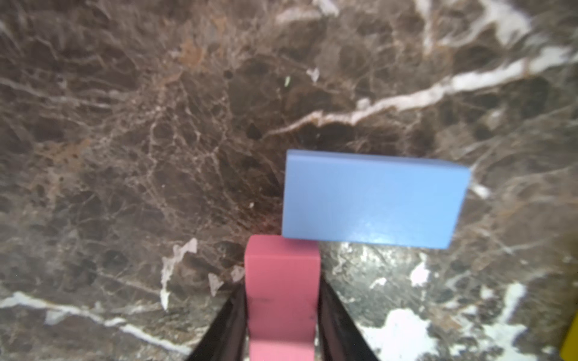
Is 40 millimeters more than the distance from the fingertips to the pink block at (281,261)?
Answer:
yes
